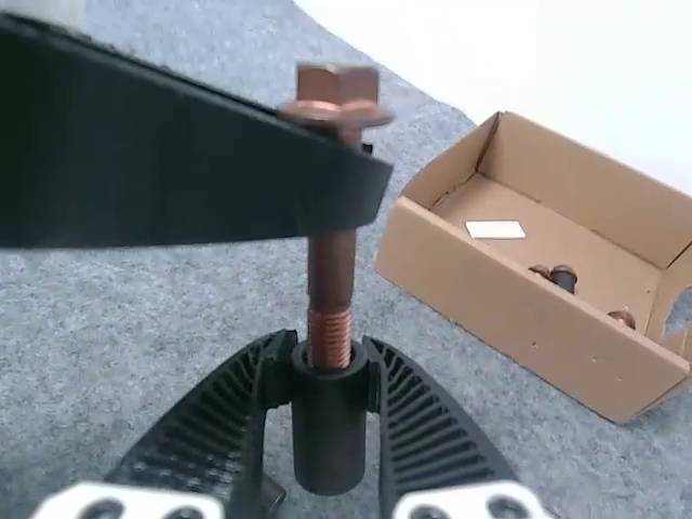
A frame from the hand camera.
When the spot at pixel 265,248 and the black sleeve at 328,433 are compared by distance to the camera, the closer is the black sleeve at 328,433.
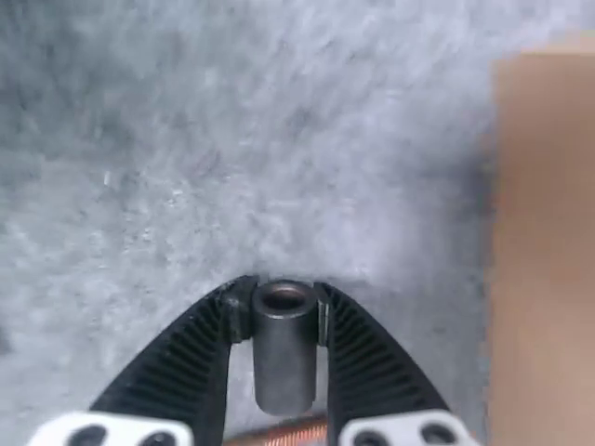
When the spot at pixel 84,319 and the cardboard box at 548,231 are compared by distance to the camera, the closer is the cardboard box at 548,231.
